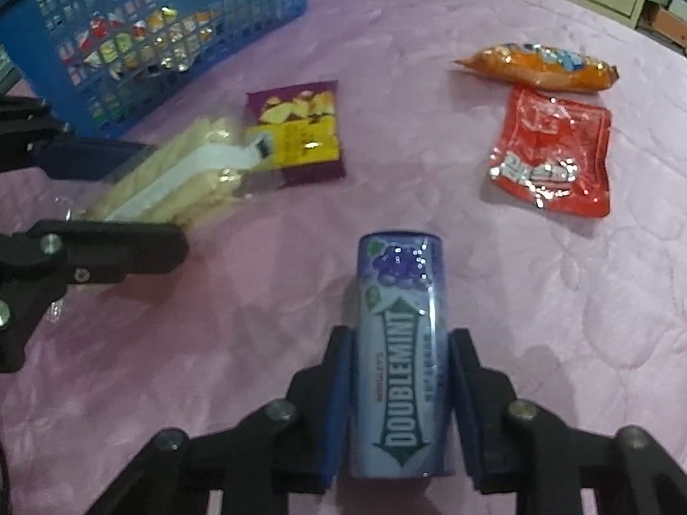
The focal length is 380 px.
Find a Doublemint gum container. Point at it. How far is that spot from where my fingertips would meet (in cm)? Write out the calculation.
Where the fingertips would meet: pixel (403, 345), depth ≈ 12.9 cm
Doublemint gum container: pixel (402, 353), depth ≈ 10.2 cm
Forward = object depth - fingertip depth = 10.2 - 12.9 = -2.7 cm
Right of the fingertips ≈ 0.0 cm
Down from the fingertips ≈ -0.6 cm
Distance = √(forward² + right² + down²) = √((-2.7)² + 0.0² + (-0.6)²) = 2.8 cm
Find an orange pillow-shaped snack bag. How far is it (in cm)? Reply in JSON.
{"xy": [541, 64], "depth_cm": 19.5}
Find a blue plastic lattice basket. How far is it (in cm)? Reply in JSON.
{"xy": [163, 5], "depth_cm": 15.9}
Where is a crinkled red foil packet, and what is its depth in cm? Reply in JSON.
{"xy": [554, 154], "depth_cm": 17.0}
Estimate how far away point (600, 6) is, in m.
1.089
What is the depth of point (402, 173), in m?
0.170
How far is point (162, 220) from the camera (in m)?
0.103
